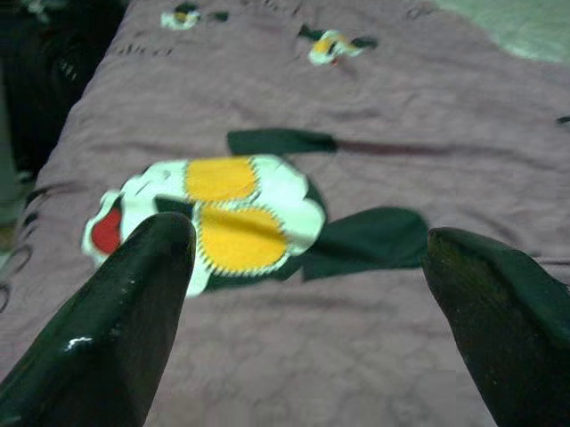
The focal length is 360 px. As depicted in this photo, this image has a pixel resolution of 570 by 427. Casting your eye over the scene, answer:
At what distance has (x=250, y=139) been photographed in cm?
35.7

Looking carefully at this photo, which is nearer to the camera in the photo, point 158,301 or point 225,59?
point 158,301

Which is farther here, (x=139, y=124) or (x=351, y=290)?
(x=139, y=124)

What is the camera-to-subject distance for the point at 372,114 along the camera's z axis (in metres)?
0.39

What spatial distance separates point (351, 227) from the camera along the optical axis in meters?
0.26

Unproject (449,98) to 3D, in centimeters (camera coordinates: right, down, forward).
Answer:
(18.6, -13.1, 41.3)

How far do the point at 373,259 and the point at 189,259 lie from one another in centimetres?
17.2

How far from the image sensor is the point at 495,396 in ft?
0.23

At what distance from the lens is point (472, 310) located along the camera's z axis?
7.7cm

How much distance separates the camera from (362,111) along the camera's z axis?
15.69 inches

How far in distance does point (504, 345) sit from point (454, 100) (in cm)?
40.1

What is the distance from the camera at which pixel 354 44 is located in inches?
22.02

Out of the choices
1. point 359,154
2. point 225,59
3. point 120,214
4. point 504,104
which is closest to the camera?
point 120,214

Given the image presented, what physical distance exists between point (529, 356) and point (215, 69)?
52.2 cm

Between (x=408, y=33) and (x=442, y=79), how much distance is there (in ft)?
0.60

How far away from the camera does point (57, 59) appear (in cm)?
82.7

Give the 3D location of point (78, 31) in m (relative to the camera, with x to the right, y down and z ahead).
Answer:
(-0.504, -0.442, 0.882)

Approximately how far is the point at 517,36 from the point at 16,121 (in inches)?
40.61

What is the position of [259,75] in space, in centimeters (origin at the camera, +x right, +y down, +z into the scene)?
(-3.6, -18.7, 49.2)

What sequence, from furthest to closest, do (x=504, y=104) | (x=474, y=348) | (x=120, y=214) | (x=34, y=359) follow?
(x=504, y=104) > (x=120, y=214) > (x=474, y=348) > (x=34, y=359)

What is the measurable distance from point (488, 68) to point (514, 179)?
22.6 centimetres

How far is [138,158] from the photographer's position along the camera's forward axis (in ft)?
1.15

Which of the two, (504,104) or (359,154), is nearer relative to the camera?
(359,154)
